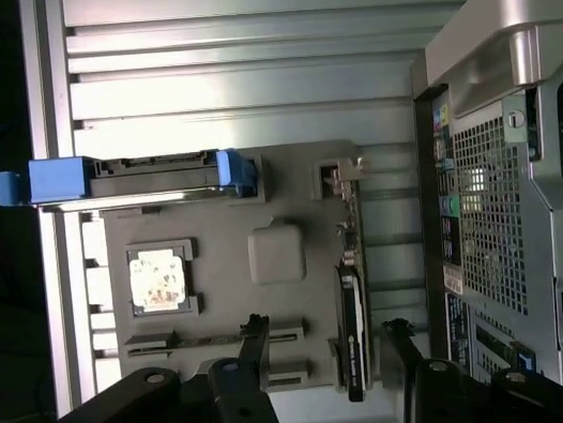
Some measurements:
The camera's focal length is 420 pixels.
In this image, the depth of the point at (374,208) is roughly 14 in.
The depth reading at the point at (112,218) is 14 in.
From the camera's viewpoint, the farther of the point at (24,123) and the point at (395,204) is the point at (24,123).
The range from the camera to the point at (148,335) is 14 in.
